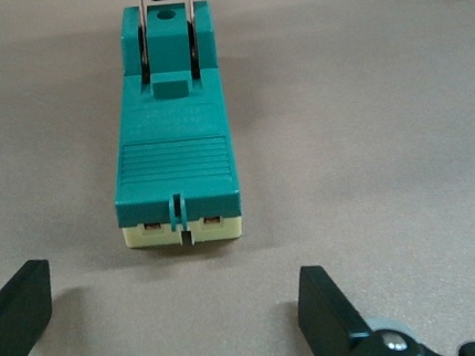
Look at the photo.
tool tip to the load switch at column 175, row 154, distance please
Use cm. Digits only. 5.2
